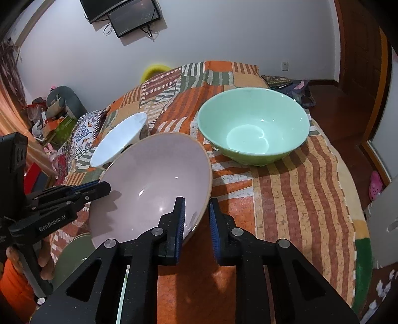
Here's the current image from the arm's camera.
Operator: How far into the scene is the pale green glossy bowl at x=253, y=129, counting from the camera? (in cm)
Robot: 22.1 cm.
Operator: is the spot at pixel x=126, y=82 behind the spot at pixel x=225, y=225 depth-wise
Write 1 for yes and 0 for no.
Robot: 1
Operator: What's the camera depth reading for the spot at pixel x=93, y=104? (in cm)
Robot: 131.8 cm.
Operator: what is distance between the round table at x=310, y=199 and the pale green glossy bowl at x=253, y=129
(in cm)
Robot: 13.5 cm.
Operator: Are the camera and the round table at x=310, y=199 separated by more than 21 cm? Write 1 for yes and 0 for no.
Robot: 0
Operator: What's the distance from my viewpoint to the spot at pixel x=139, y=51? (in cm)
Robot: 100.8 cm.
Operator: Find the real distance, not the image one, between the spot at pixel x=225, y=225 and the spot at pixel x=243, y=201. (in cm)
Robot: 7.5 cm.
